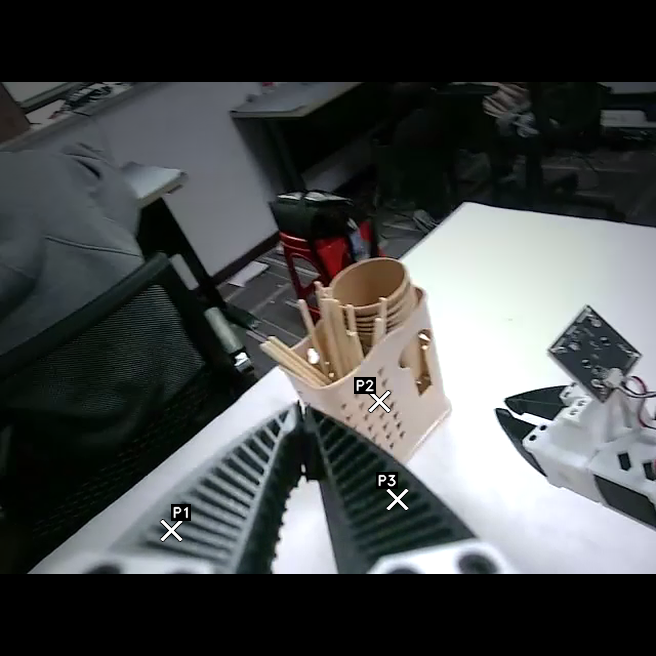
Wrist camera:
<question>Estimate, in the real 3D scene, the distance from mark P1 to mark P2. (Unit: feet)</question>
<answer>1.1 ft</answer>
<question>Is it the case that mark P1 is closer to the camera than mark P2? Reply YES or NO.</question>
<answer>YES</answer>
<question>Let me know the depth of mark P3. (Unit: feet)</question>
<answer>0.3 ft</answer>
